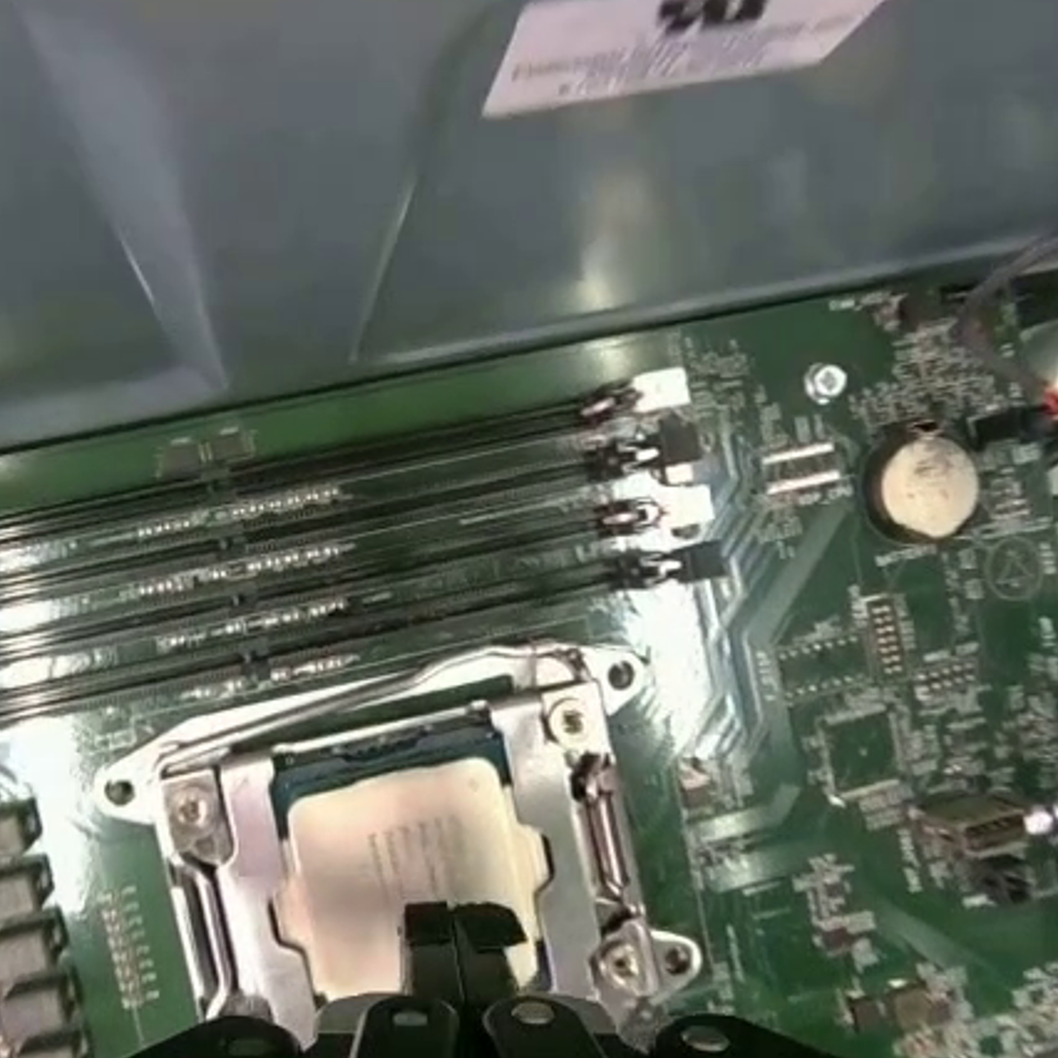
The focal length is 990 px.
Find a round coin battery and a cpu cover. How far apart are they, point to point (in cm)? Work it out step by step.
Round coin battery: at (917, 483), depth ≈ 18.7 cm
Cpu cover: at (557, 783), depth ≈ 17.8 cm
Offset across the image ≈ 8.9 cm
Depth offset = 18.7 - 17.8 = 0.9 cm
Total distance = sqrt(offset across the image^2 + depth offset^2) = sqrt(8.9^2 + 0.9^2) = 8.9 cm
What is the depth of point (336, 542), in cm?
17.9
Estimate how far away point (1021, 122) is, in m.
0.114
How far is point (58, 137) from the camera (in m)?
0.073
